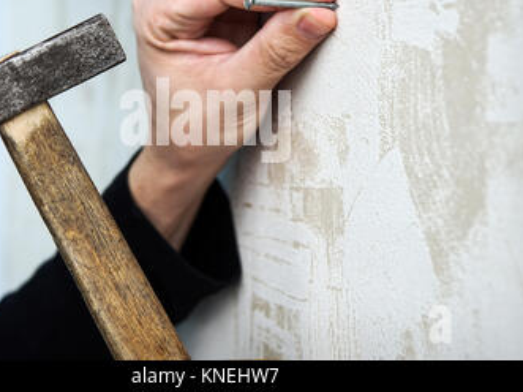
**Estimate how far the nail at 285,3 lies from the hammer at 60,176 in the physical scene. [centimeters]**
11.6

